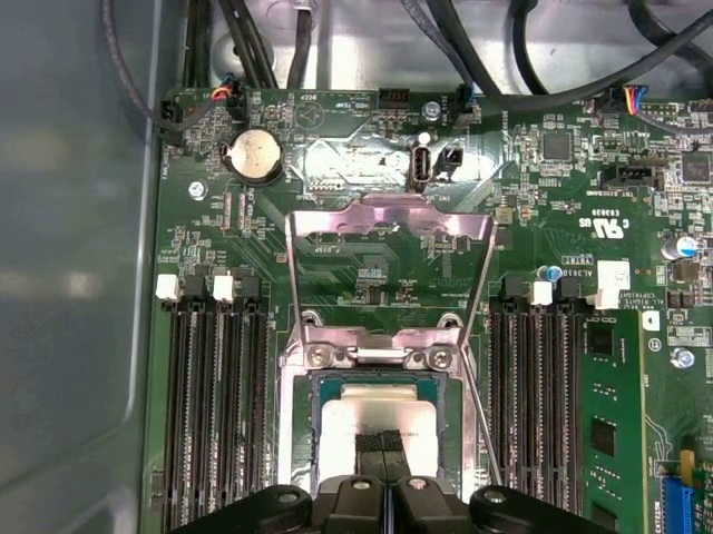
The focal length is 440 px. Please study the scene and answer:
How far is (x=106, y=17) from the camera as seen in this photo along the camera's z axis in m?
0.14

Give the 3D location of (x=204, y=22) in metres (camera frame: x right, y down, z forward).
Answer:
(-0.069, -0.114, 0.201)

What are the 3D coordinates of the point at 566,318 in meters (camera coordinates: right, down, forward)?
(0.082, 0.018, 0.169)

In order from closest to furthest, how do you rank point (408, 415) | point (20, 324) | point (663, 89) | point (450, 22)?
point (20, 324) < point (450, 22) < point (408, 415) < point (663, 89)

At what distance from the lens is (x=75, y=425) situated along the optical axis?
0.434 ft

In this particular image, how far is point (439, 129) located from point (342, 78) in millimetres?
52

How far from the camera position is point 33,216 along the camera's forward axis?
0.372 feet

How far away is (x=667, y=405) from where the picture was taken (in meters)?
0.17

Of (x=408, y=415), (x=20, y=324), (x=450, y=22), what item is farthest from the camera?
(x=408, y=415)

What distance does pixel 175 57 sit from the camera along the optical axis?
19.3 cm

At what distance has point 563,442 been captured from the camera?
0.17 meters

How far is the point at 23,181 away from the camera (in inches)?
4.31

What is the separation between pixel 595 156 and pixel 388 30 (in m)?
0.11

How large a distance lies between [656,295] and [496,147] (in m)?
0.09

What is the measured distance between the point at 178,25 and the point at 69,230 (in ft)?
0.40

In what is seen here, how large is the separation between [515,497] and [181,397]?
125 millimetres

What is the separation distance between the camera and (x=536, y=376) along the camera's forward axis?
6.67 inches

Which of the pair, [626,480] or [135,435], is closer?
[626,480]

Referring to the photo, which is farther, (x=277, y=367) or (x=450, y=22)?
(x=277, y=367)

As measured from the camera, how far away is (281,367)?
0.561 ft

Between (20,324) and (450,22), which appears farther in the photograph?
(450,22)

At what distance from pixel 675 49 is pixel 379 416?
0.595ft

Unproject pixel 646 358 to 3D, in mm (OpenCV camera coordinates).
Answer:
(116, 35, 174)
